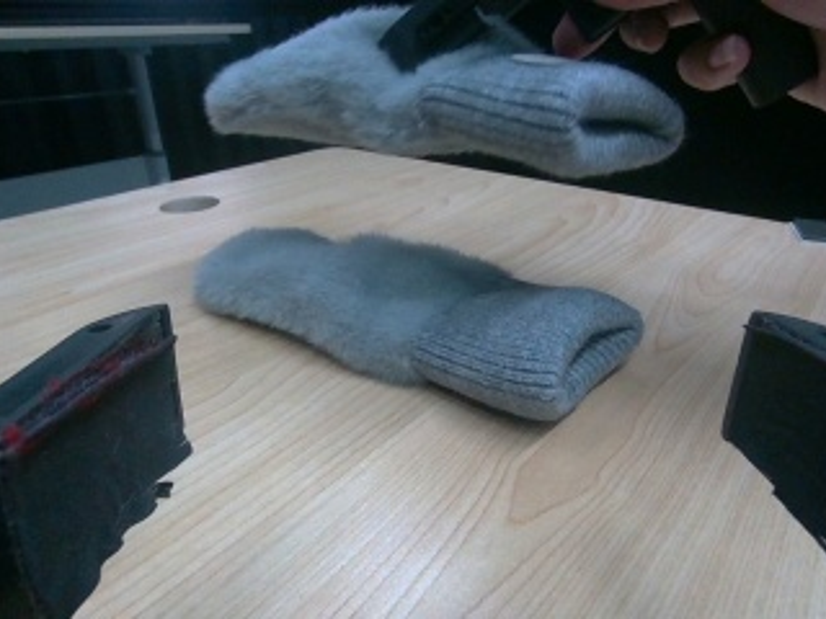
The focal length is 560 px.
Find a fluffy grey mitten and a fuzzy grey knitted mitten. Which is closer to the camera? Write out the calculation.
Fluffy grey mitten: at (569, 117), depth ~ 17.5 cm
Fuzzy grey knitted mitten: at (416, 313), depth ~ 23.8 cm
Comparison: 17.5 < 23.8
Closer: fluffy grey mitten
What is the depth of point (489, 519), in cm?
16.9
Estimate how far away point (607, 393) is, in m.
0.226
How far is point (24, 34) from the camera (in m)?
1.049
